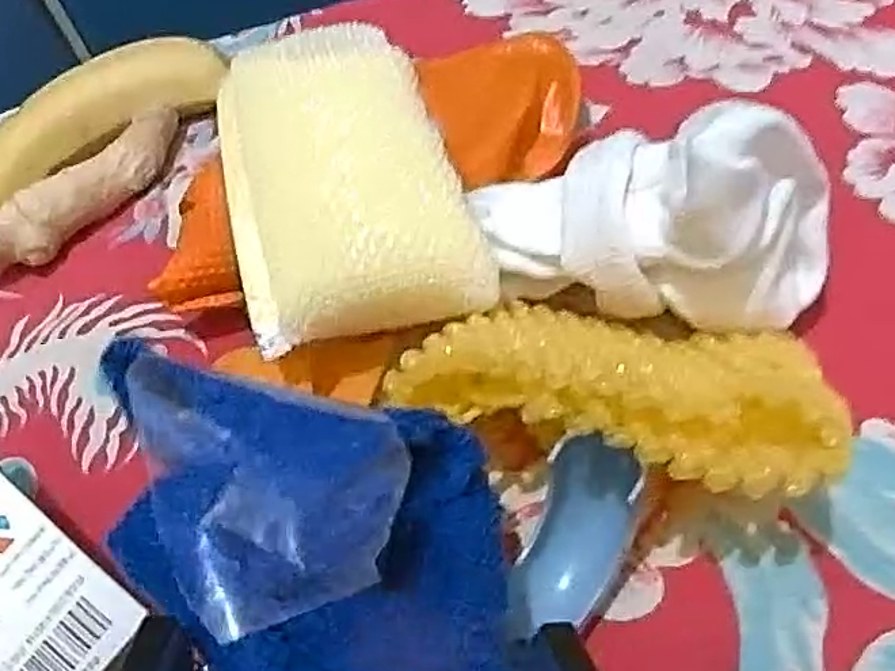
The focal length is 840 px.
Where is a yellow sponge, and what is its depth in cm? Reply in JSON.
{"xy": [357, 235], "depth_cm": 18.1}
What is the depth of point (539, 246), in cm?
18.1
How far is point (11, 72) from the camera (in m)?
0.496
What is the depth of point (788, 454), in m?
0.123
